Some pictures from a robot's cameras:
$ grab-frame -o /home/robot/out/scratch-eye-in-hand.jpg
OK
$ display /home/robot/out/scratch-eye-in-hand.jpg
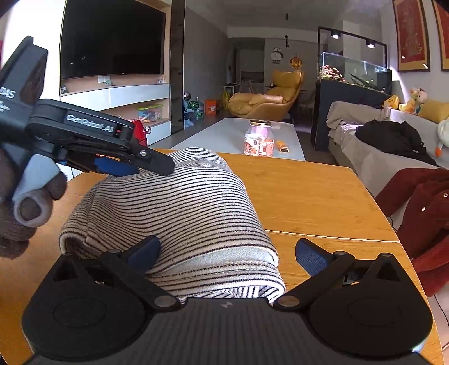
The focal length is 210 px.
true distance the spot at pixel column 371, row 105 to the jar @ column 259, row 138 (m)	2.1
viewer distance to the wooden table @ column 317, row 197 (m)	0.3
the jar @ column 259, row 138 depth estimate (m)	0.8
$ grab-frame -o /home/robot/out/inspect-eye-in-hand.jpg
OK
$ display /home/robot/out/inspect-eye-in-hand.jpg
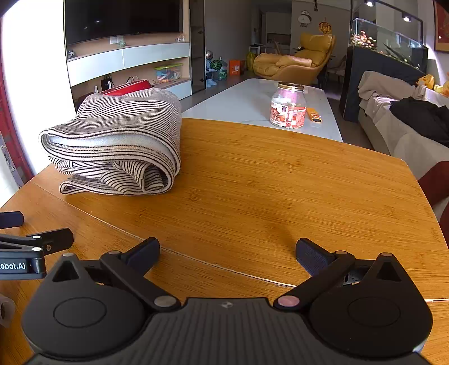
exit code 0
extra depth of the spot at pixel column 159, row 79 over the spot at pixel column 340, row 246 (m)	2.0
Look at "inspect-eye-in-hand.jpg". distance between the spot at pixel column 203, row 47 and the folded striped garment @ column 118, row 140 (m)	3.0
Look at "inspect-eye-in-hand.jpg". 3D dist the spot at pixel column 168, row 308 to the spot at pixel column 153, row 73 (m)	2.6
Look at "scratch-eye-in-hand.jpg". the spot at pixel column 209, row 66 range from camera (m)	4.1
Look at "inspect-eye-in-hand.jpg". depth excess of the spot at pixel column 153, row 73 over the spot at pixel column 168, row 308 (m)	2.0
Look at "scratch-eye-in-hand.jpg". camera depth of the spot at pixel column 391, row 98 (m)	1.7
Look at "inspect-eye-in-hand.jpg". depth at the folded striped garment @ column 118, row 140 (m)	0.2
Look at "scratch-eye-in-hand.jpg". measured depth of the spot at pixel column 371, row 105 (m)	1.9
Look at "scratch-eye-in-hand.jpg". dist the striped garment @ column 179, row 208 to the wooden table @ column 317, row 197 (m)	0.2
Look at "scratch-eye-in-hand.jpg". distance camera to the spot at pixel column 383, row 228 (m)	0.2
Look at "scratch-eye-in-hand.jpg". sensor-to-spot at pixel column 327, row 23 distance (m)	3.1
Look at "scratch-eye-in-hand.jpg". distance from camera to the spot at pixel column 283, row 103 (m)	2.2
